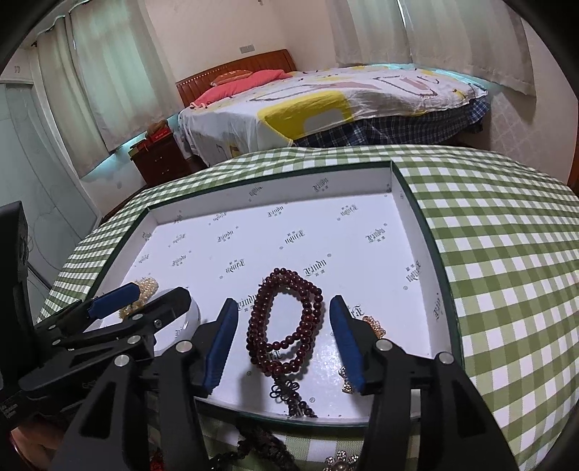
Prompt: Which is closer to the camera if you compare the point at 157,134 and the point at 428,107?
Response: point at 428,107

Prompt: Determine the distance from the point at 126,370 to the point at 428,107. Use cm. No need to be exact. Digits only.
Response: 89

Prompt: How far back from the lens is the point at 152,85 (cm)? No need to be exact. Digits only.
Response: 145

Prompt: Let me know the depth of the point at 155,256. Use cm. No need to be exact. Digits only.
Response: 24

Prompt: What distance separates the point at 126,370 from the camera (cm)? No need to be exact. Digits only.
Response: 6

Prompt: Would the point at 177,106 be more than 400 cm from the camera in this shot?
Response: No

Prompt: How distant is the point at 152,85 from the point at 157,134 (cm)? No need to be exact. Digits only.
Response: 59

